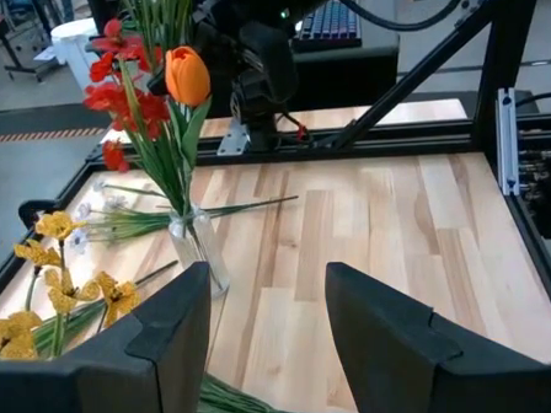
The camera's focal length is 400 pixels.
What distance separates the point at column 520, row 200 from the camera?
569 millimeters, roughly.
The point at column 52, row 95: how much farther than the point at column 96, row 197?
That's about 2742 millimeters.
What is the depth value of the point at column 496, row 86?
598 millimeters, roughly.
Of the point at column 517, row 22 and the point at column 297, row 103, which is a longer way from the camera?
The point at column 297, row 103 is further away.
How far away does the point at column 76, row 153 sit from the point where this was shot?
2586 millimeters.
